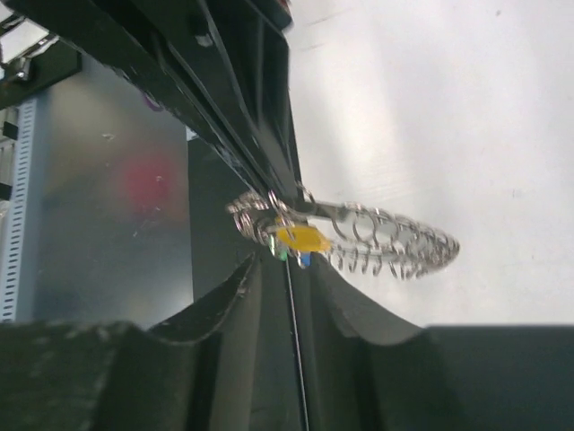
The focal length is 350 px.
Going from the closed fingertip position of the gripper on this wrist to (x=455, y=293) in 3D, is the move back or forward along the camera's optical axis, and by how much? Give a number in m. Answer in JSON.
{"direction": "forward", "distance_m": 0.212}

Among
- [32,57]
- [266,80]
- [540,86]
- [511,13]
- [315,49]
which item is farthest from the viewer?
[32,57]

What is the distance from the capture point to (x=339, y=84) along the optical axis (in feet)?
1.526

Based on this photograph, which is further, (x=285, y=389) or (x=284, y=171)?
(x=285, y=389)

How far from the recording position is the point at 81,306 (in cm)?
51.3

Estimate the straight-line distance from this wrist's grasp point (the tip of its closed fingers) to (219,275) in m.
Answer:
0.319

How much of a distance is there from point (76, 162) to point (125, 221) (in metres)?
0.165

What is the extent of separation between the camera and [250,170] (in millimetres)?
153

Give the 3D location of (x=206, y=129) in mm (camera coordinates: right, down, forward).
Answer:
(-34, -38, 147)

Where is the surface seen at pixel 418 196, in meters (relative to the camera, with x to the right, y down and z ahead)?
(0.148, -0.027, 0.397)

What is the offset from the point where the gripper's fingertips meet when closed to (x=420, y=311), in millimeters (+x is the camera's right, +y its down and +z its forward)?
(141, 78, 219)

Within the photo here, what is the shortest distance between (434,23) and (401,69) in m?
0.073

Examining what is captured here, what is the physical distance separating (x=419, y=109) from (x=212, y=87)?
354 millimetres

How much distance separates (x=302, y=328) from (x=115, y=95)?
50.2 centimetres

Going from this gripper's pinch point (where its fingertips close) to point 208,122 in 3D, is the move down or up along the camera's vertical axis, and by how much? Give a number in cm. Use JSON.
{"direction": "up", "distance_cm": 5.7}

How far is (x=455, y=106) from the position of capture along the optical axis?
40.7 cm

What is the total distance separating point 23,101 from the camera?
67.3 cm

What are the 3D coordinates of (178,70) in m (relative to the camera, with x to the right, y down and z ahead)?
(-0.040, -0.055, 0.129)

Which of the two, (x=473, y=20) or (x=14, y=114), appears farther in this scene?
(x=14, y=114)

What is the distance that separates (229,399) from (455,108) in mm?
414

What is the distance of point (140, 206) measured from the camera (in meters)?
0.521

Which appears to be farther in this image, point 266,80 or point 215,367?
point 266,80

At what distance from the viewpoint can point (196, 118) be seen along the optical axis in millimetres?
144

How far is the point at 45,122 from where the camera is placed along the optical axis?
0.645m

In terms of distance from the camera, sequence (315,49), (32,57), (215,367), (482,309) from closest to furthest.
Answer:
1. (215,367)
2. (482,309)
3. (315,49)
4. (32,57)

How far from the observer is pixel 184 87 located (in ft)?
0.438

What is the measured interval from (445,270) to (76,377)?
0.384m
